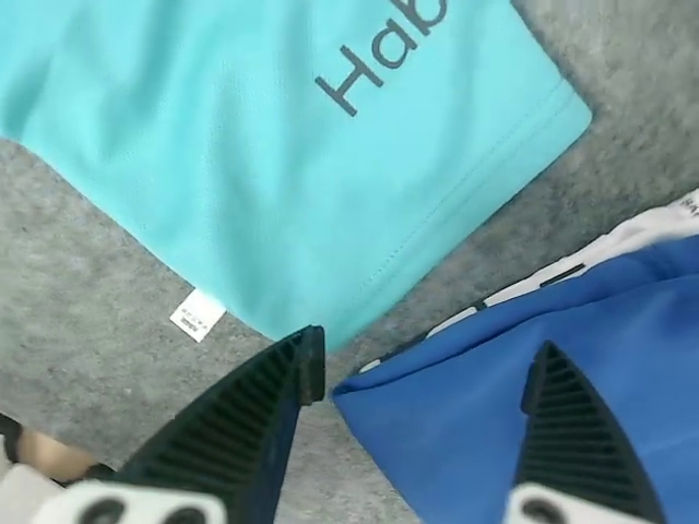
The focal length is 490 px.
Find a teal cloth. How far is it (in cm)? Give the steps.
Location: (304, 204)
Edge pixels: (61, 174), (536, 174)
Apparent size = 536 - 61 = 475 px
Actual size ≈ 18.3 cm
Depth = focal length × actual size / apparent size = 490 × 18.3 / 475 = 18.9 cm
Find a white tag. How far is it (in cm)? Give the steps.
Location: (200, 311)
Edge pixels: (183, 302), (212, 326)
Apparent size = √((212 - 183)² + (326 - 302)²) = 38 px
Actual size ≈ 1.6 cm
Depth = focal length × actual size / apparent size = 490 × 1.6 / 38 = 20.6 cm
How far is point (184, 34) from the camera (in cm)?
17.1
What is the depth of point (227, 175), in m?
0.19
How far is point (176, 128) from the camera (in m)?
0.18
